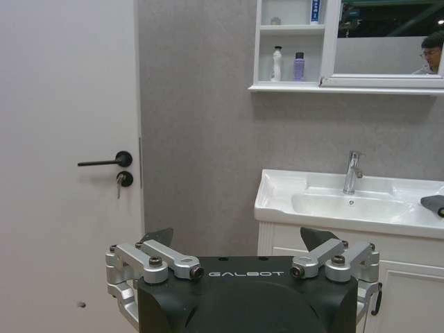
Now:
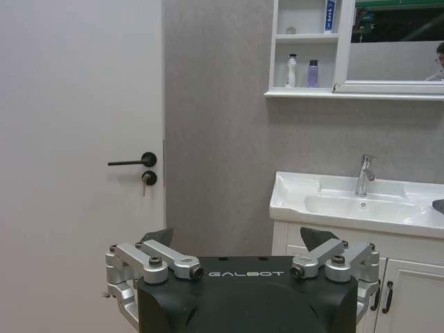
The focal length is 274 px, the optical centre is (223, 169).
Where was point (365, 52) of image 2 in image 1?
[352, 44]
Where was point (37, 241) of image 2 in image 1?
[2, 249]
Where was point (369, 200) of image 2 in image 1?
[357, 197]
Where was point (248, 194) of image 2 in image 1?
[233, 193]
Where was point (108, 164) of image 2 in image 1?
[78, 164]
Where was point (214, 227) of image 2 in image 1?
[199, 228]
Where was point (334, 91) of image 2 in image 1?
[320, 85]
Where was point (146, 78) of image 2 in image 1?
[117, 70]
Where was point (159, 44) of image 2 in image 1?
[132, 33]
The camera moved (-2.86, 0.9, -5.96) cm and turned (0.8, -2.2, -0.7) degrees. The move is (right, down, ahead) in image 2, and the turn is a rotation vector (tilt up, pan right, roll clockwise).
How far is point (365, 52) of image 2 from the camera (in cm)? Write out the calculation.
Match in image 1: (352, 44)
Lens distortion: small
With the camera's turn undone = (352, 44) rotated by (-0.8, 2.2, 0.7) degrees = (366, 48)
Shift in y = 48 - 52 = -4 px, too small to triangulate
Depth ≈ 114.9 cm
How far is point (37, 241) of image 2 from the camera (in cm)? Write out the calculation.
Match in image 1: (2, 249)
Lens distortion: small
With the camera's turn undone = (2, 249) rotated by (-0.8, 2.2, 0.7) degrees = (17, 248)
Shift in x = 17 - 37 = -20 px
Pixels from centre = 17 - 223 = -206 px
Depth = (focal length * move right - pixels from centre * move ahead) / shift = (274 * (-2.86) - (-206) * (-5.96)) / (-20) = (-783.64 - 1227.76) / (-20) = -2011.4 / (-20) = 100.6 cm
